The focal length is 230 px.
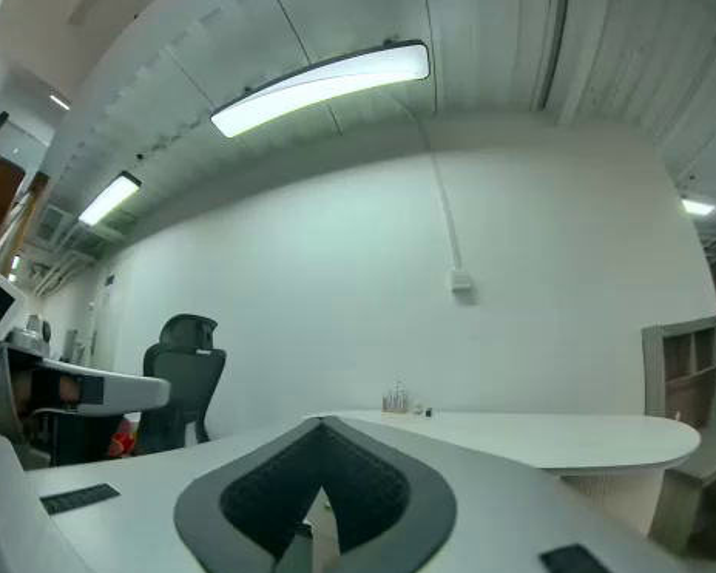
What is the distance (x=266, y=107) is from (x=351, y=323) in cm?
121.5

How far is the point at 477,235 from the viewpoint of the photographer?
111.2cm

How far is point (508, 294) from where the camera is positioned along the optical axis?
3.260ft

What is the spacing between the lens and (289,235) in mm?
1376

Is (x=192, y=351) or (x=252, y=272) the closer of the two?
(x=192, y=351)

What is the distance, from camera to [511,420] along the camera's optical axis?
2.209ft

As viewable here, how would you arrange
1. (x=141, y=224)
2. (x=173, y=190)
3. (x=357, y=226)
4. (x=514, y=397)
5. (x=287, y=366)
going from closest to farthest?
(x=514, y=397)
(x=287, y=366)
(x=357, y=226)
(x=173, y=190)
(x=141, y=224)

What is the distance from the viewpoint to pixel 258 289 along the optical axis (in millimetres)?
1307

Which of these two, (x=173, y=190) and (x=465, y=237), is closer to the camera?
(x=465, y=237)

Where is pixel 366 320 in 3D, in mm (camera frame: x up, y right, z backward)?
(-162, 42, -1105)

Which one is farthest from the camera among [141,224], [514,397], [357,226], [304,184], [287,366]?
[141,224]

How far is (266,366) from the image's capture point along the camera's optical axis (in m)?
1.143

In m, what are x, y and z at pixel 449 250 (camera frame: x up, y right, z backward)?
(0.175, 0.452, -1.121)

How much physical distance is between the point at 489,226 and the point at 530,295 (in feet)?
1.283

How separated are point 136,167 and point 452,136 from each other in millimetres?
2593

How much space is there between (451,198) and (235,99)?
128.2 centimetres

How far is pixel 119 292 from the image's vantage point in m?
1.767

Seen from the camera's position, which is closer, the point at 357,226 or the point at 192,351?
the point at 192,351

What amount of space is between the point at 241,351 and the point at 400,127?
178.8 centimetres

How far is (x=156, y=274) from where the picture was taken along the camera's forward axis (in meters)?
1.642

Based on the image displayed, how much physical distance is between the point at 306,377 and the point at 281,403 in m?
0.198

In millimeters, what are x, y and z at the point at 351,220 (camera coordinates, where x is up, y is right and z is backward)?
(377, -36, -1305)

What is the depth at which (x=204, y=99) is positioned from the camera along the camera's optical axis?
44.33 inches
